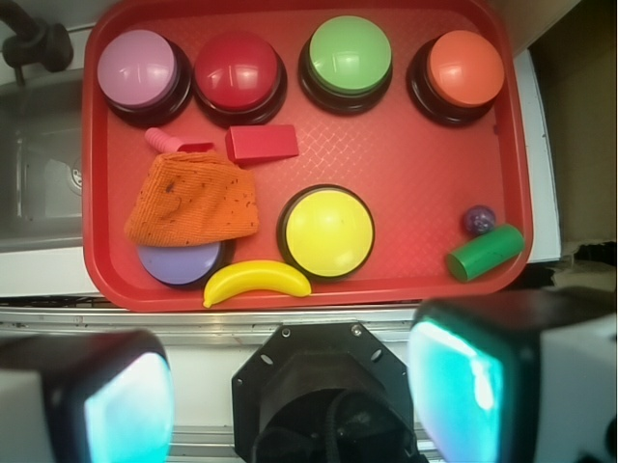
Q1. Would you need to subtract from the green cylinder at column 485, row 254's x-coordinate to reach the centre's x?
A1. Yes

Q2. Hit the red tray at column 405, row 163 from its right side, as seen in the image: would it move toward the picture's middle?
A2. Yes

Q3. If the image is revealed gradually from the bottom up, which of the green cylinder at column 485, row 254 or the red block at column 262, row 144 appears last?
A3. The red block

